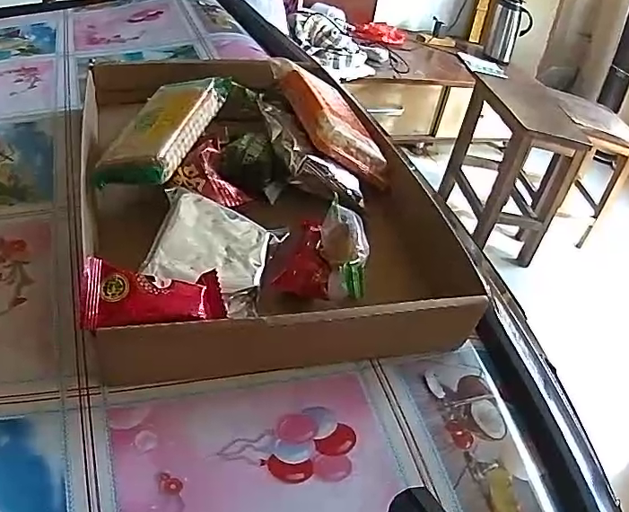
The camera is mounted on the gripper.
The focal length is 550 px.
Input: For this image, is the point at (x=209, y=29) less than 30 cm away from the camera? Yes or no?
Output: No.
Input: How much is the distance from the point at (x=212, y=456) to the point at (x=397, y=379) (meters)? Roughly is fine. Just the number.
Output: 0.11
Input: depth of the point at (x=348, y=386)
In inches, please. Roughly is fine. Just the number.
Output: 11
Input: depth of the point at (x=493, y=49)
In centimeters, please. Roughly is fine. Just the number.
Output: 222
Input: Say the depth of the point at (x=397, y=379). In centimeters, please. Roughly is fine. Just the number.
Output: 28
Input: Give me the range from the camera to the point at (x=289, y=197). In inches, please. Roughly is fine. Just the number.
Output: 15
